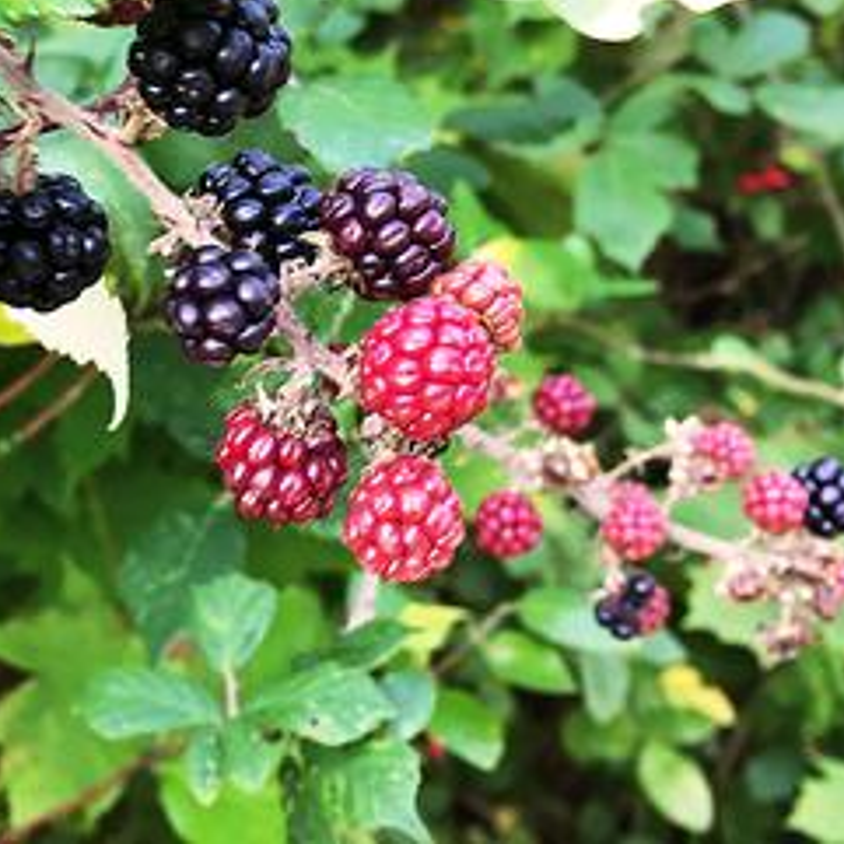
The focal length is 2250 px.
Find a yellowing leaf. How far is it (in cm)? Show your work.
Location: (89, 337)
Edges: (19, 309), (131, 379)
Size in pixels = √((131 − 19)² + (379 − 309)²) = 132 px
Physical size ≈ 1.6 cm
Distance = focal length × physical size ÷ size in pixels = 2250 × 1.6 ÷ 132 = 27.3 cm
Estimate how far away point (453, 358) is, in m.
0.236
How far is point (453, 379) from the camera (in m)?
0.235
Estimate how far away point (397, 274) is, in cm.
24.8
